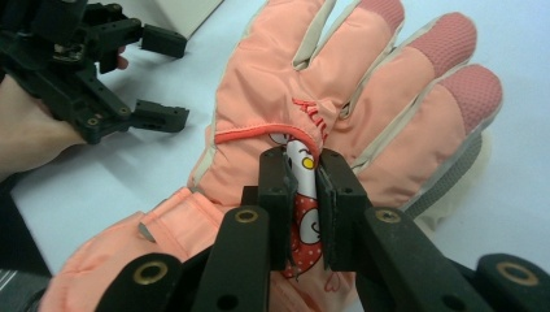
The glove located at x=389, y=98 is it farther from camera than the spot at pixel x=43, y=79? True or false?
False
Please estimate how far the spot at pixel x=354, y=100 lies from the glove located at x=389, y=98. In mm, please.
Roughly 12 mm
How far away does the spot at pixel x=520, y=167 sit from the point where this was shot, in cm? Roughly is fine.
Roughly 15 cm
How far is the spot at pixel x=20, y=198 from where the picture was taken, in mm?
Roughly 270 mm
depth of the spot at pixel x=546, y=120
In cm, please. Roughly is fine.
Roughly 16 cm
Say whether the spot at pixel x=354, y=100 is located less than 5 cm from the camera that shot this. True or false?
False
